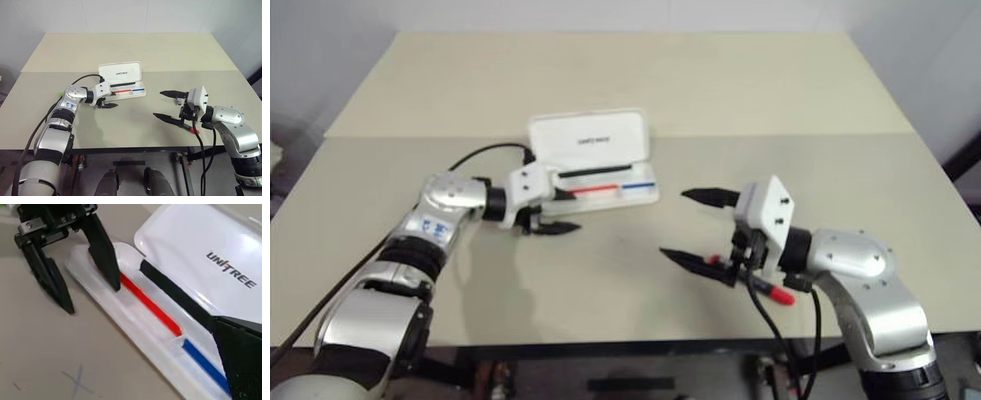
Length of the straight line joining the surface at <141, 375> and the surface at <54, 379>? I need it in metres.

Approximately 0.067m.

How much distance separates the camera from the surface at <170, 340>? I need it in metres.

Approximately 0.290m.

Is the surface at <249, 304> at a shallower depth than the surface at <141, 375>?

Nope.

How far is the surface at <63, 359> from me, looking through this camera? I need it in metres.

Approximately 0.252m.

Which is nearest the camera out of the surface at <54, 379> and the surface at <117, 275>?

The surface at <54, 379>.

Say how far the surface at <170, 340> is from the surface at <157, 333>. I need it in metres.

Approximately 0.012m.

Is the separation between the surface at <157, 333> and the camera under 0.1m?

Nope.

What's the spatial distance between the surface at <249, 304> and the surface at <63, 359>? I need it in metres.

Approximately 0.178m.

